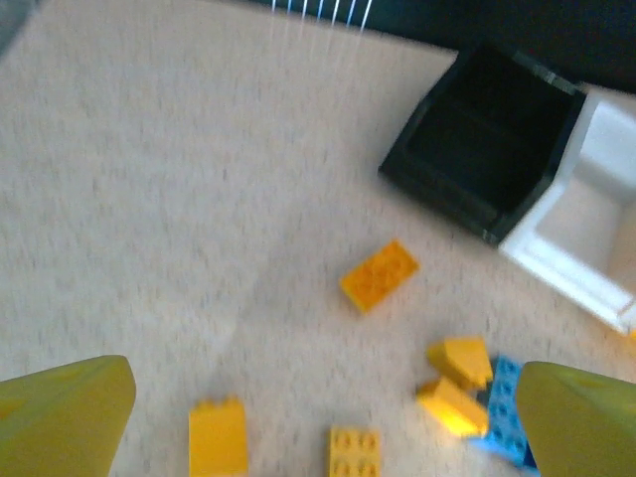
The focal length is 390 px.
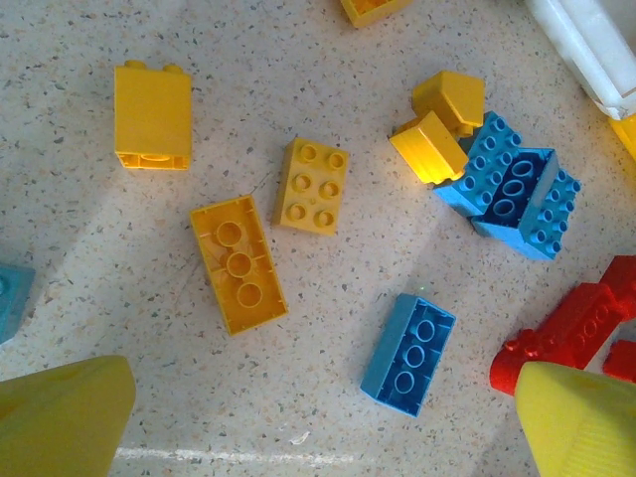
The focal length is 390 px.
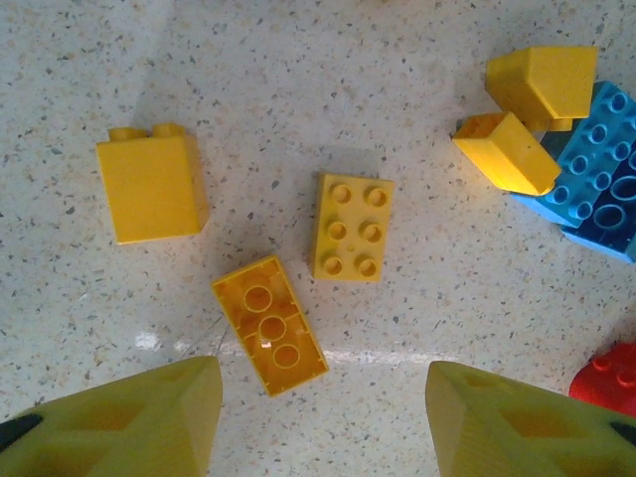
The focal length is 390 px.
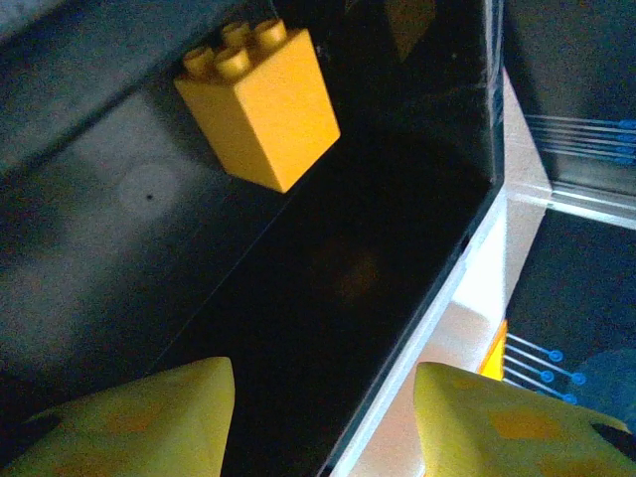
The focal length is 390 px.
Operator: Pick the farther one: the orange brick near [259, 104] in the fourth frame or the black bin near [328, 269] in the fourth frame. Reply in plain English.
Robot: I'd go with the black bin.
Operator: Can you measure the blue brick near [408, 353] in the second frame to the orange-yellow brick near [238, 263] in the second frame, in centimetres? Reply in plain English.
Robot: roughly 12 cm
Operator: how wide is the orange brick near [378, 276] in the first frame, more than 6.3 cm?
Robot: no
